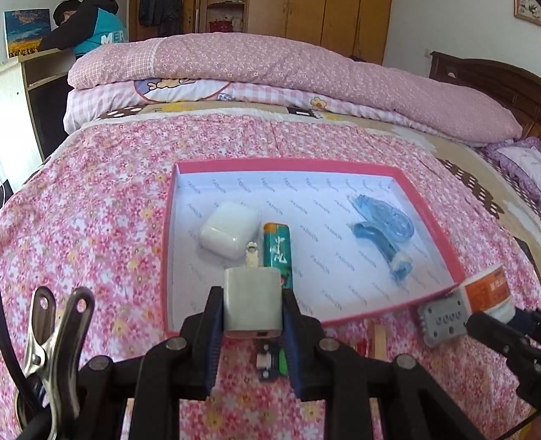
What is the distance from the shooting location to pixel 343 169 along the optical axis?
11.70 inches

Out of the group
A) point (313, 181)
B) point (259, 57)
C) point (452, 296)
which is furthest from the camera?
point (259, 57)

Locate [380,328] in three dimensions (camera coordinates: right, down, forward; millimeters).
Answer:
(91, 86, 181)

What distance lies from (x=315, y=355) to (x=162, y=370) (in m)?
0.049

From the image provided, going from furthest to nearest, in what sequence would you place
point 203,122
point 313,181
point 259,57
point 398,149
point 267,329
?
point 259,57
point 398,149
point 203,122
point 313,181
point 267,329

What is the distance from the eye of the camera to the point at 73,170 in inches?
11.07

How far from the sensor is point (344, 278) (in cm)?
22.0

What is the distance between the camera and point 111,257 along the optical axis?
189 millimetres

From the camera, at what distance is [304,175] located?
0.291m

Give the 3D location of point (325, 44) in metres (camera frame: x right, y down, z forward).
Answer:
(0.646, -1.923, 2.303)

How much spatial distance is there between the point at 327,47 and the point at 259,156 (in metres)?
2.751

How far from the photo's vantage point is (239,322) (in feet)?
0.337

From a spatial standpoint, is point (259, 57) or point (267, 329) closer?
point (267, 329)

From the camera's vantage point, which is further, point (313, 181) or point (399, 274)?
point (313, 181)

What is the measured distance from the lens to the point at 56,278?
0.541 ft

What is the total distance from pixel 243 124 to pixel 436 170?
429 mm

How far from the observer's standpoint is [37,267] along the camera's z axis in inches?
6.37

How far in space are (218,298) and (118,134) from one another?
39.9 cm

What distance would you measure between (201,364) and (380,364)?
0.058m

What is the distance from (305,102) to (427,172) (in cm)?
40.0

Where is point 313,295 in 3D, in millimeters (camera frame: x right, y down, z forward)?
(36, 62, 203)

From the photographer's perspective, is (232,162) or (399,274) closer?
(399,274)

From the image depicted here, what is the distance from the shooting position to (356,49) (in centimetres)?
235.7
